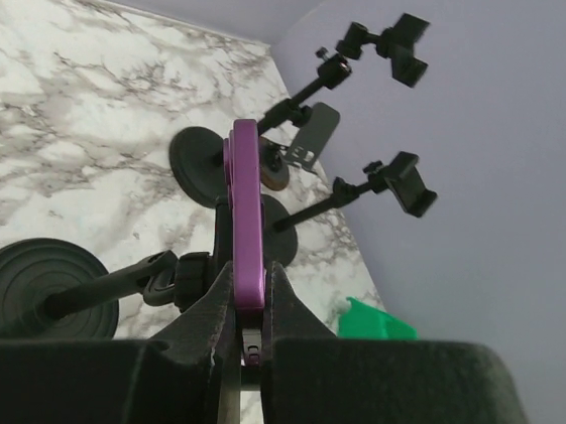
Operator: I want to know how far the surface at [172, 216] is from the surface at [343, 12].
Robot: 529 millimeters
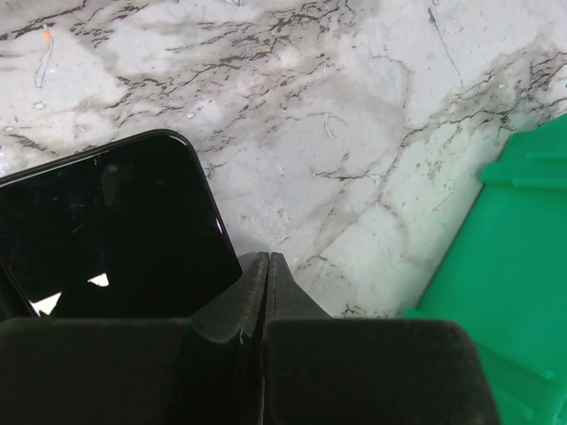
Operator: I want to know how far the surface at [41, 235] is from the surface at [436, 34].
Robot: 191 millimeters
